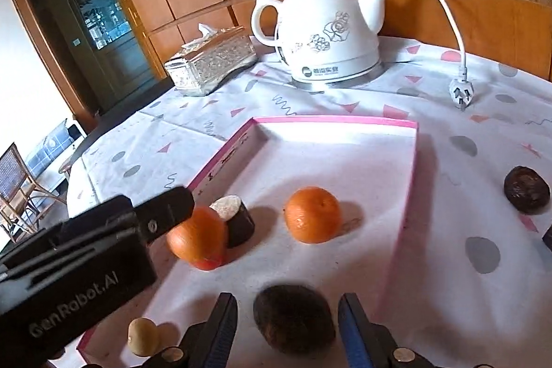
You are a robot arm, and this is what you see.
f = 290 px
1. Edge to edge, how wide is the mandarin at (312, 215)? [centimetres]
about 4.0 cm
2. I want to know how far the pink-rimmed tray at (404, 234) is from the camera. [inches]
about 7.7 in
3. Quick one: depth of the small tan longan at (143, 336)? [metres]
about 0.169 m
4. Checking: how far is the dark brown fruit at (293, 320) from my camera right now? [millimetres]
about 148 mm
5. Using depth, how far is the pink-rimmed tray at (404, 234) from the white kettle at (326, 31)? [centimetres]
about 29.1 cm
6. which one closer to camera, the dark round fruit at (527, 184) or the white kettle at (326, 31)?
the dark round fruit
